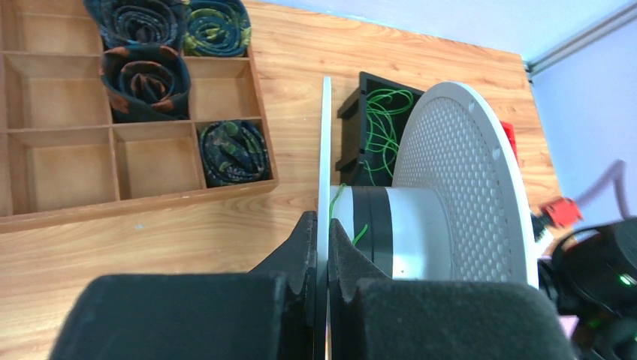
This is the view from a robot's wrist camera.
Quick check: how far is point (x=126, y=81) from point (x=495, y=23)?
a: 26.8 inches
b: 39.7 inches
a

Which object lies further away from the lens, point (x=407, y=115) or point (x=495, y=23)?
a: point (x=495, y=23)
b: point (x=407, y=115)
a

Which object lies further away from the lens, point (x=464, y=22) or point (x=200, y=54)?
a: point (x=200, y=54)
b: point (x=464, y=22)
b

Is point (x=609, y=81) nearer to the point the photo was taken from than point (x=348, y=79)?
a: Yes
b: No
b

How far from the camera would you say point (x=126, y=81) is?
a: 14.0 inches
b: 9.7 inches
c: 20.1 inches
a

